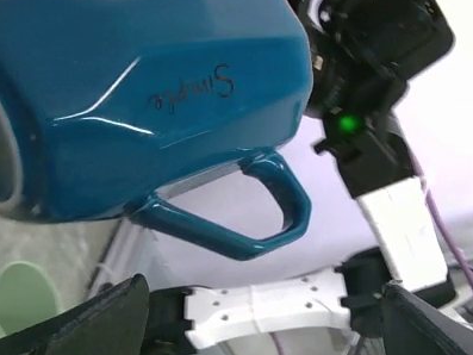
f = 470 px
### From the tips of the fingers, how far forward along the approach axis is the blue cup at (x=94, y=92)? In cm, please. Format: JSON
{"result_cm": 2.0}

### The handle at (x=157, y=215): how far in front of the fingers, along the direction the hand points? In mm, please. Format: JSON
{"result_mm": 19}

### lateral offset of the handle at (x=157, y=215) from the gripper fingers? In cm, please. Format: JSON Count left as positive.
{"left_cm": 3.4}

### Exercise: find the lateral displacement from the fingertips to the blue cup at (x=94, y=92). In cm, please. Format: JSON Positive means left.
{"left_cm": 4.1}

